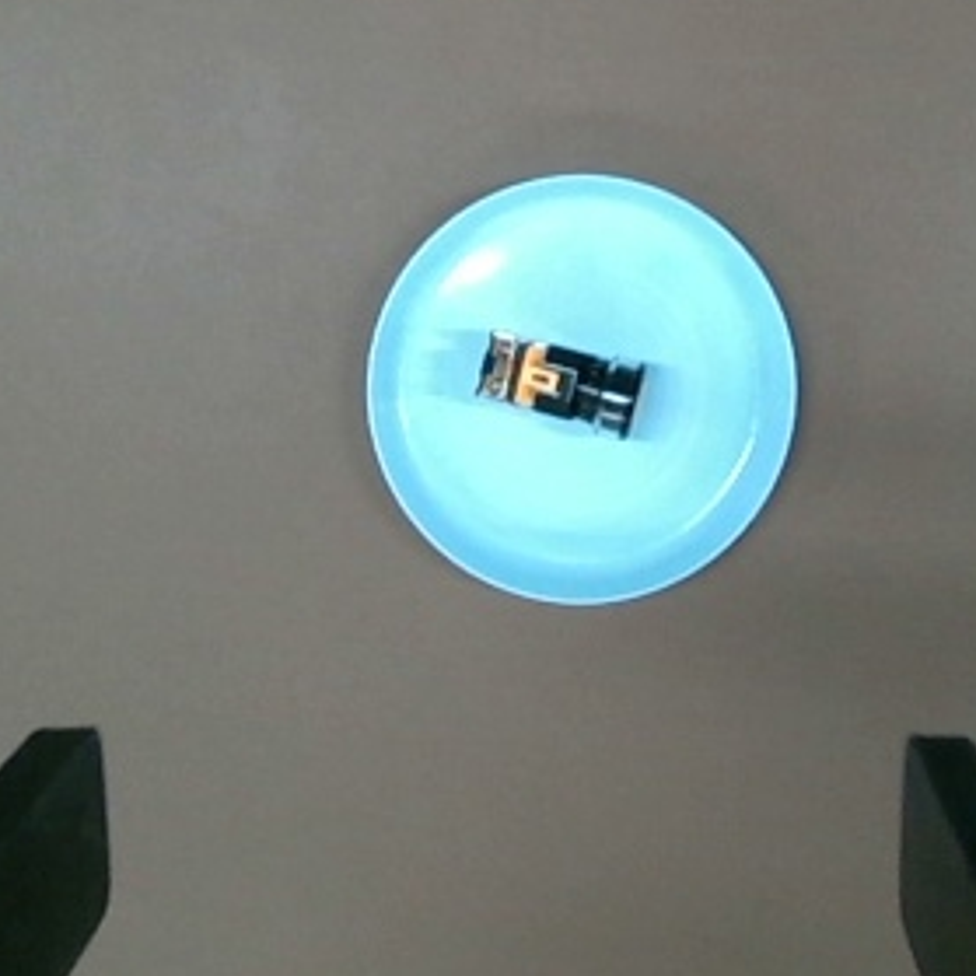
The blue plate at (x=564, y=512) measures 18.7 centimetres across.
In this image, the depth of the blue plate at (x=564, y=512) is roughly 60.2 centimetres.
